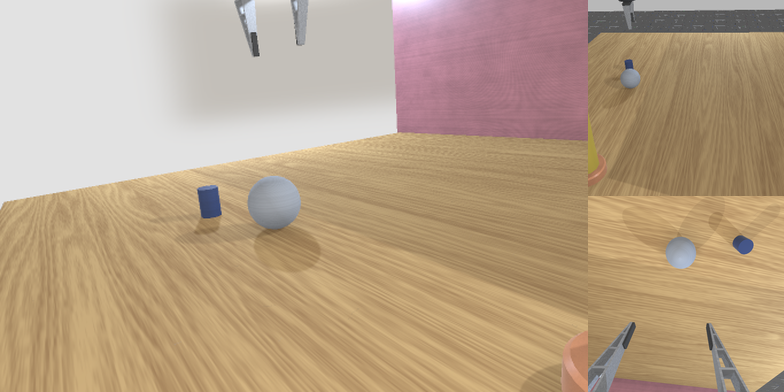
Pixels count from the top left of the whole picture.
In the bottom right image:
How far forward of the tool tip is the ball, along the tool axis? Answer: 5.8 inches in the pointing direction.
